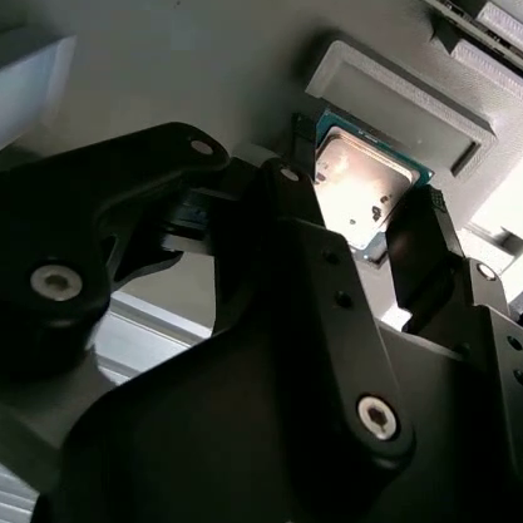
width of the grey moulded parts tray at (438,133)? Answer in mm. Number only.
20
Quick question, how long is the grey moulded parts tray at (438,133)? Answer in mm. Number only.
57
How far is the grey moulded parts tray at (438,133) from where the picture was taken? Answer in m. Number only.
0.152
